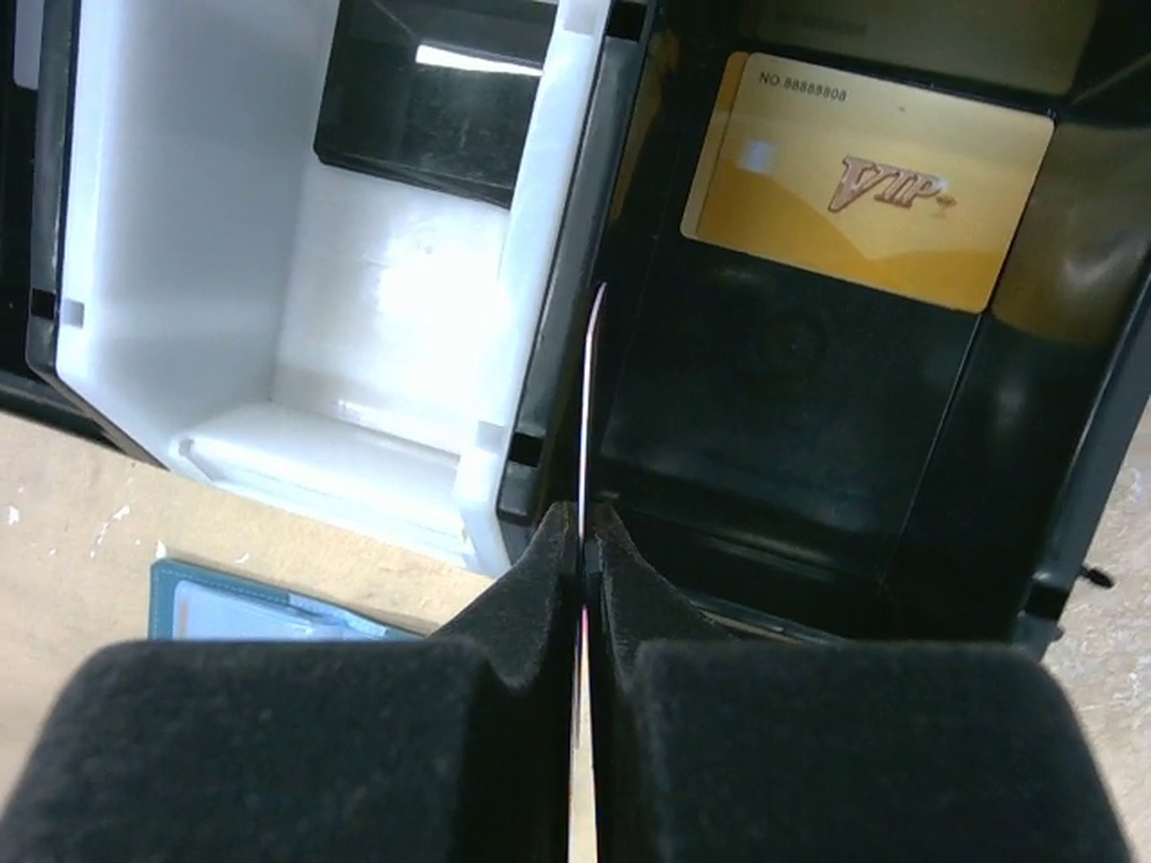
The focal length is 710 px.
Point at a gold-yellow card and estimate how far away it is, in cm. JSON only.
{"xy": [889, 187], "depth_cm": 20.0}
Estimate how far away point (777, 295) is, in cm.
21.3
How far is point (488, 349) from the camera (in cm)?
15.7
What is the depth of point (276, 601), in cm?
26.5
